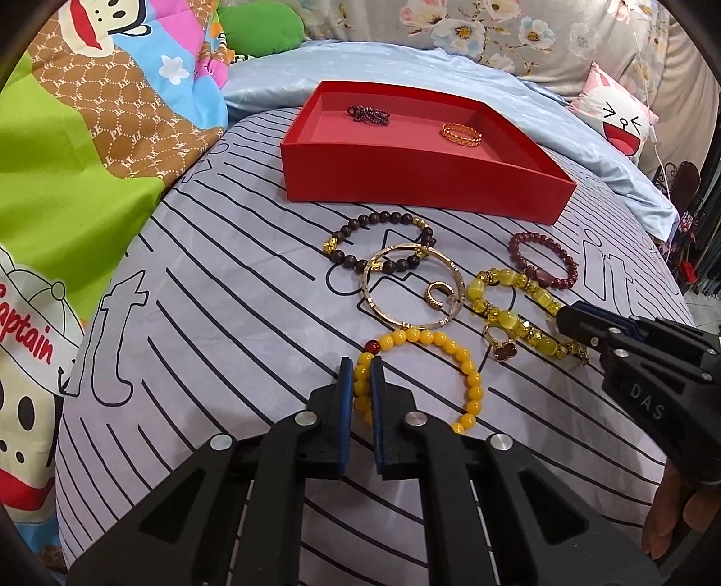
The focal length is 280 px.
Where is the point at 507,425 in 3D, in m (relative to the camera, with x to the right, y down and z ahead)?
(0.075, 0.068, 0.116)

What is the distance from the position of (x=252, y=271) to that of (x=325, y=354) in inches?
2.74

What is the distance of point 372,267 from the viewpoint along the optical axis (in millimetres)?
163

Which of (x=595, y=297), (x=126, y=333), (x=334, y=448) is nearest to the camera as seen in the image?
(x=334, y=448)

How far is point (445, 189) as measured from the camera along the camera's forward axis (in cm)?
19.1

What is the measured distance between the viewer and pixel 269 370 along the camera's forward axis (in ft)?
0.415

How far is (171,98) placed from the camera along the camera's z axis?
0.768 ft

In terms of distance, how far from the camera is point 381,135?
0.289 m

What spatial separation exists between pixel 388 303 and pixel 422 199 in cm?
9.4

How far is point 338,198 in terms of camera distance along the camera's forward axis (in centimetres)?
19.9

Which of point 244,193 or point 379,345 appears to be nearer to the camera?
point 379,345

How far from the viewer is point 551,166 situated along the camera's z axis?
201 millimetres

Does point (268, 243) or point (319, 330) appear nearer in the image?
point (319, 330)

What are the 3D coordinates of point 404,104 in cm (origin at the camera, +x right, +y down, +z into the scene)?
(6.3, -26.9, 32.6)

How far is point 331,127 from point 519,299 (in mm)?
280

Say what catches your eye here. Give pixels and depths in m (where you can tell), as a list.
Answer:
- yellow bead bracelet (469, 374)
- red clover (498, 345): 0.139 m
- red tray (419, 180): 0.184 m
- dark beaded chain (368, 114)
- dark wood bead bracelet (383, 241)
- small gold ring (440, 295)

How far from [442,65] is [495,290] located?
91.0cm

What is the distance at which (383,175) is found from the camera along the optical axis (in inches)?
7.14
